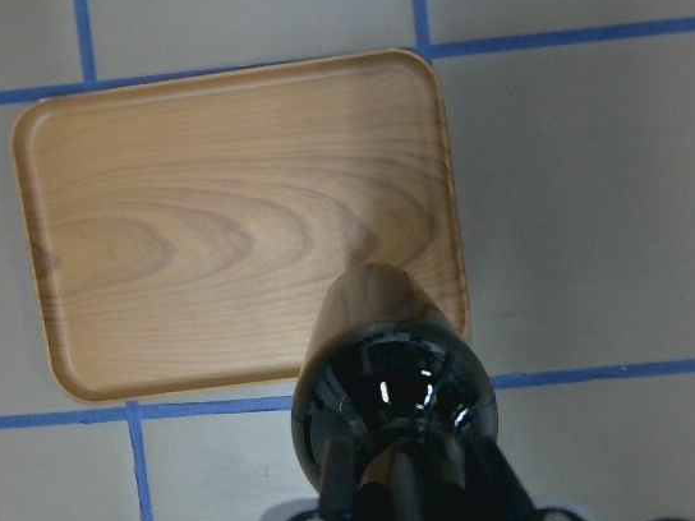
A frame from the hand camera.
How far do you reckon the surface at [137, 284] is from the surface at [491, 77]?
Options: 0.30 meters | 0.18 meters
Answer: 0.30 meters
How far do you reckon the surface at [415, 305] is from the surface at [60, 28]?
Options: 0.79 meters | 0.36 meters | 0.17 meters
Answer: 0.36 meters
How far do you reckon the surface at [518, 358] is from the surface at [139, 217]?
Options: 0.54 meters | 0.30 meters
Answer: 0.30 meters
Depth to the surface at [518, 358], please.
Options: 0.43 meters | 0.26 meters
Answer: 0.43 meters
